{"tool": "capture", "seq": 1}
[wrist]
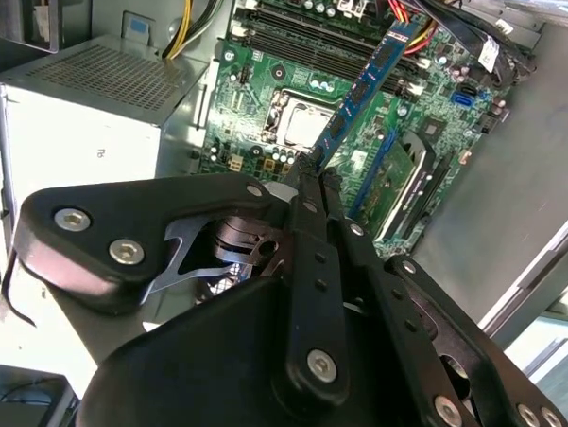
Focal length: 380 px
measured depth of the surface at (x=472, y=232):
0.33 m
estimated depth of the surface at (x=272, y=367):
0.07 m
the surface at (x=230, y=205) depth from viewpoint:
0.11 m
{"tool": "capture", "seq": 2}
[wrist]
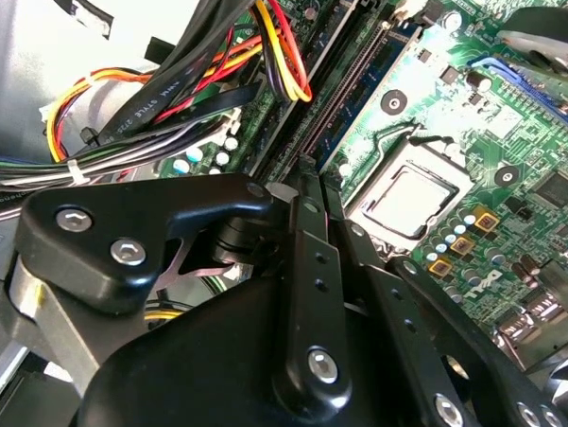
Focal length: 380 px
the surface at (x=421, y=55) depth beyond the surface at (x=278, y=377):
0.09 m
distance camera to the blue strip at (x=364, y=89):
0.16 m
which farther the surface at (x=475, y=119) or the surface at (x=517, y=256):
The surface at (x=517, y=256)
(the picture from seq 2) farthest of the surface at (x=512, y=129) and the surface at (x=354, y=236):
The surface at (x=512, y=129)
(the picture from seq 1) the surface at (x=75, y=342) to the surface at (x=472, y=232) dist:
0.33 m
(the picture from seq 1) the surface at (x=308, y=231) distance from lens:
0.11 m
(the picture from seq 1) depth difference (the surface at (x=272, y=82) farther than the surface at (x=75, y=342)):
0.25 m
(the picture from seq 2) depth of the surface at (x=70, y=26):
0.17 m
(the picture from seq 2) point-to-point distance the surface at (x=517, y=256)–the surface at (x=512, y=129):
0.08 m
